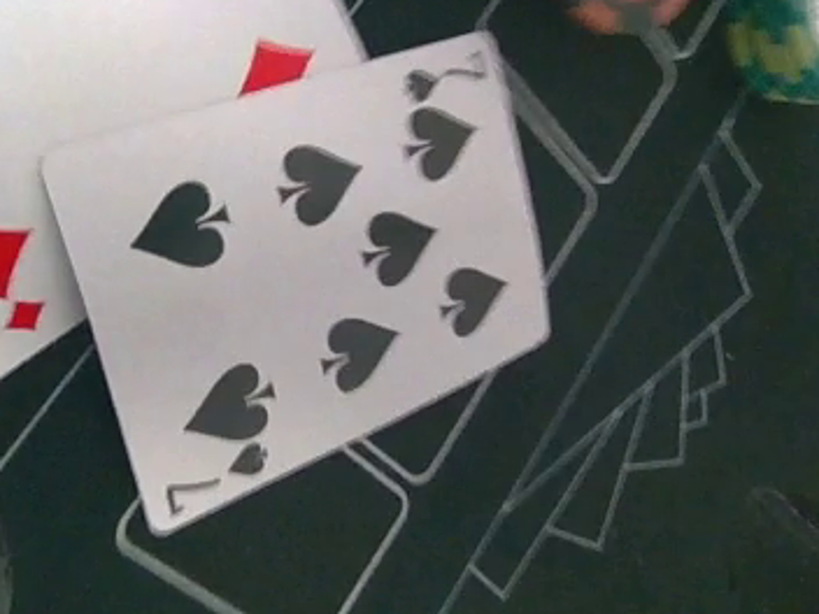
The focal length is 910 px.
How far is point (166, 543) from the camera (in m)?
0.14
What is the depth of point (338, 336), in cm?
15.5
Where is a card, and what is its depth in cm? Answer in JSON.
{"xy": [303, 256], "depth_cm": 15.1}
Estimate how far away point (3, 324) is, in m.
0.13
